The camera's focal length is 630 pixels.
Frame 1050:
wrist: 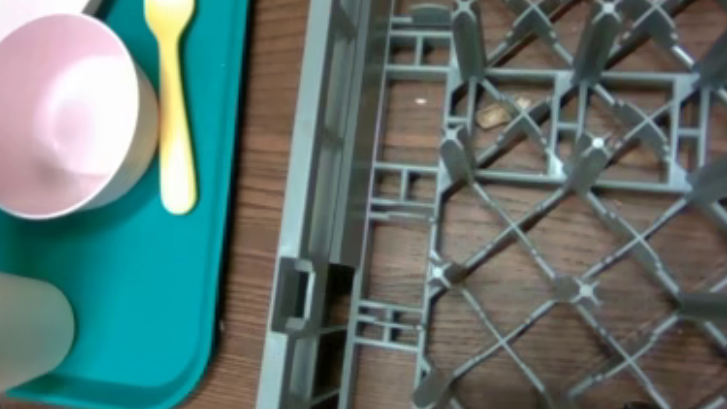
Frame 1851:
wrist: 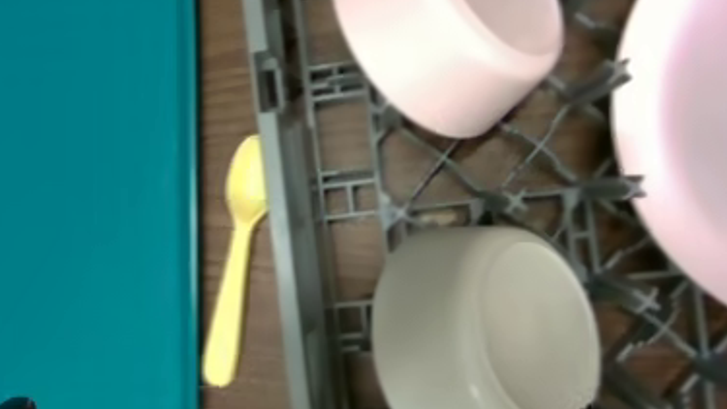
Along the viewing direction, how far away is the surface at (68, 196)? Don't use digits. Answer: Forty centimetres
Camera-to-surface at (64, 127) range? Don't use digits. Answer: Forty centimetres
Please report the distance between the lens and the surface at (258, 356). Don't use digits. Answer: Forty centimetres
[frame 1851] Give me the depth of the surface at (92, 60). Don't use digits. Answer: Forty centimetres
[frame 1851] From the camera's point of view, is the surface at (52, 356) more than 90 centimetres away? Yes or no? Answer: No
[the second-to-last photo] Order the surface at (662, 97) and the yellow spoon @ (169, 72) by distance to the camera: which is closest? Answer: The surface at (662, 97)
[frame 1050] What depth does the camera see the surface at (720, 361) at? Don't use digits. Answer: Twenty-nine centimetres
